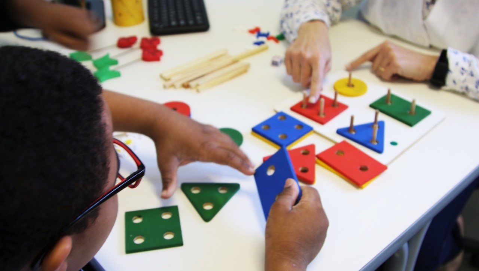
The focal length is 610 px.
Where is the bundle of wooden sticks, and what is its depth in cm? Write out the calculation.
Location: (208, 70)
Edges: (163, 84), (267, 49)
Size in pixels = sqrt((267 - 163)**2 + (84 - 49)**2) = 110 px
Actual size ~ 18.2 cm
Distance = focal length * actual size / size in pixels = 610 * 18.2 / 110 = 100.9 cm
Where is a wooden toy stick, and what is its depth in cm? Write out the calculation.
Location: (191, 64)
Edges: (161, 77), (226, 50)
Size in pixels = sqrt((226 - 161)**2 + (77 - 50)**2) = 70 px
Actual size ~ 11.9 cm
Distance = focal length * actual size / size in pixels = 610 * 11.9 / 70 = 103.7 cm
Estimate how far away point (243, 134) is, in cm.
86.8
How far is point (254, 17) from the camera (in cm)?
122.0
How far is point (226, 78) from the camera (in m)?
0.990
